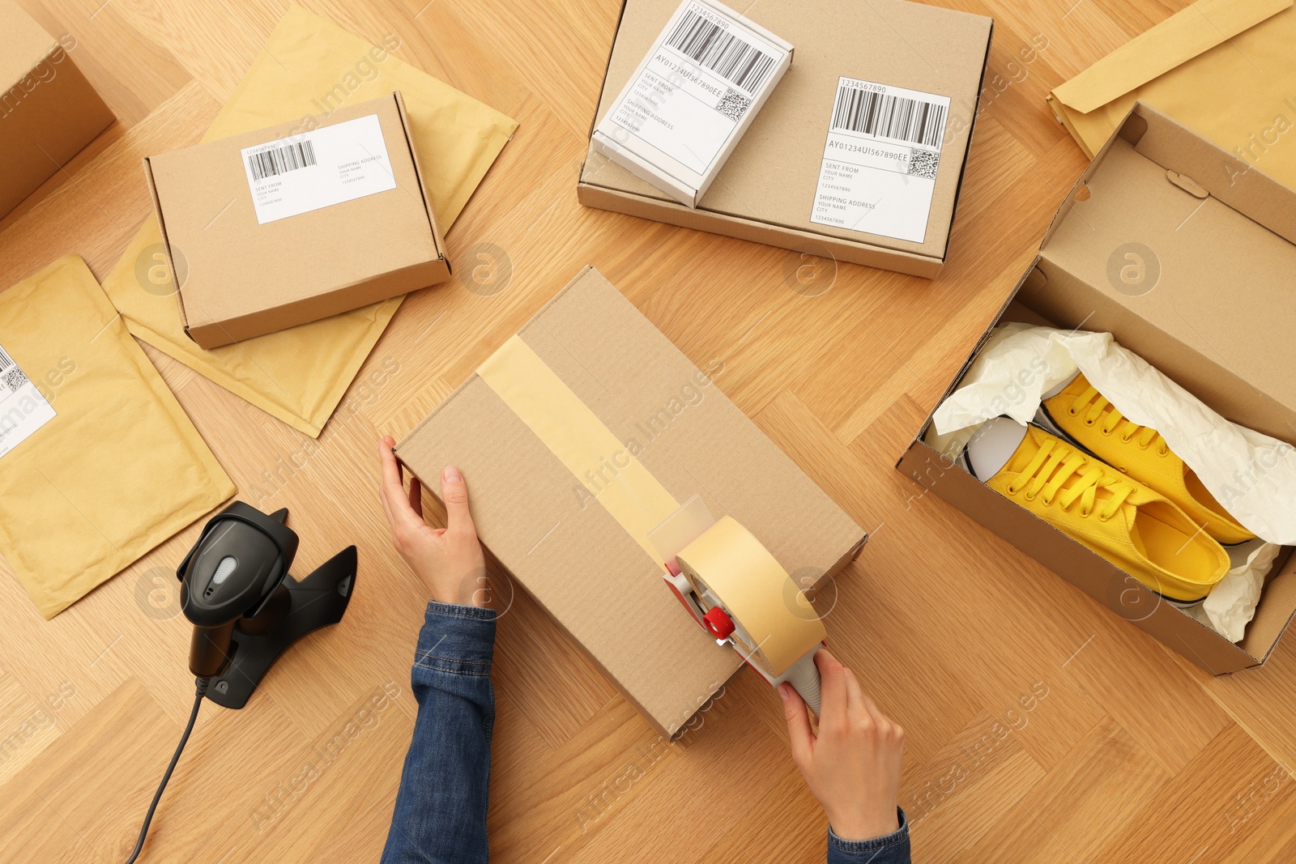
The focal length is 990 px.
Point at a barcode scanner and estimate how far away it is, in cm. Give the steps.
Pixel: (252, 597)
Edges: (207, 695), (285, 509)
Size in the image = √((285 - 207)² + (695 - 509)²) = 202 px
Actual size ≈ 16.8 cm
Depth = focal length × actual size / size in the image = 990 × 16.8 / 202 = 82.3 cm
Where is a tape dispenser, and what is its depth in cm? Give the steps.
Pixel: (742, 596)
Edges: (669, 516), (820, 692)
Size in the image = √((820 - 669)² + (692 - 516)²) = 232 px
Actual size ≈ 17.4 cm
Depth = focal length × actual size / size in the image = 990 × 17.4 / 232 = 74.2 cm
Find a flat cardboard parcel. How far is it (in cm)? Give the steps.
Pixel: (587, 531)
Edges: (522, 329), (739, 663)
Size in the image = √((739 - 522)² + (663 - 329)²) = 398 px
Actual size ≈ 33.7 cm
Depth = focal length × actual size / size in the image = 990 × 33.7 / 398 = 83.8 cm
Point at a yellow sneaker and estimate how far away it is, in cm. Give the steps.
Pixel: (1099, 508)
Edges: (975, 436), (1218, 580)
Size in the image = √((1218 - 975)² + (580 - 436)²) = 282 px
Actual size ≈ 26.0 cm
Depth = focal length × actual size / size in the image = 990 × 26.0 / 282 = 91.3 cm
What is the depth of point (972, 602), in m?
0.94
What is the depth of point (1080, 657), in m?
0.94
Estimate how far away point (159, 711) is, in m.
0.94
